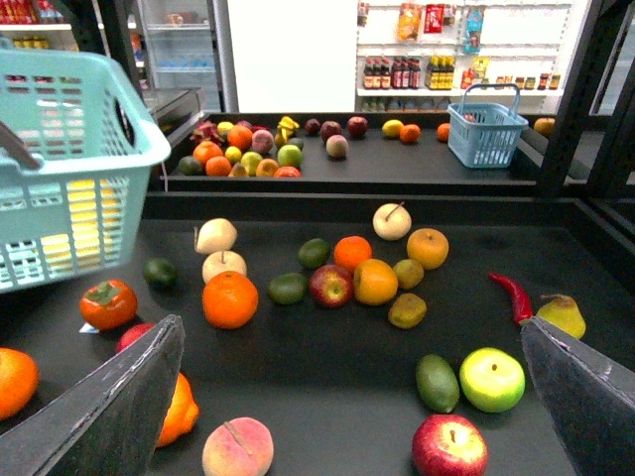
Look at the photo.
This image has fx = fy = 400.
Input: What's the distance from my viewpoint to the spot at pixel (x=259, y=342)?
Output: It's 26.5 inches away.
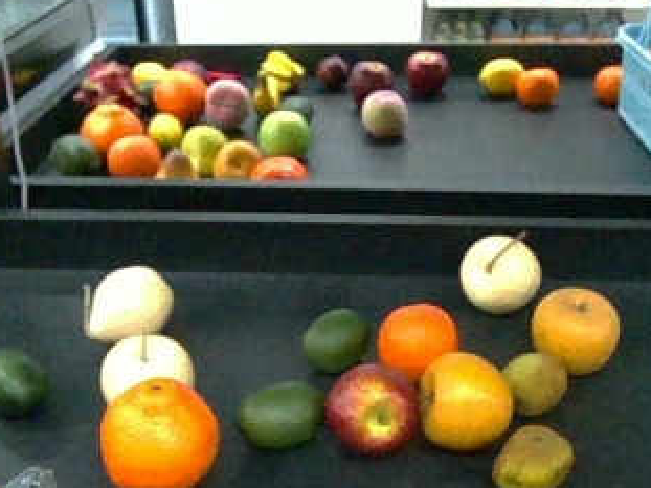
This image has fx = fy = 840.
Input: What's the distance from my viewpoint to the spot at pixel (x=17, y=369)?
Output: It's 30.4 inches away.
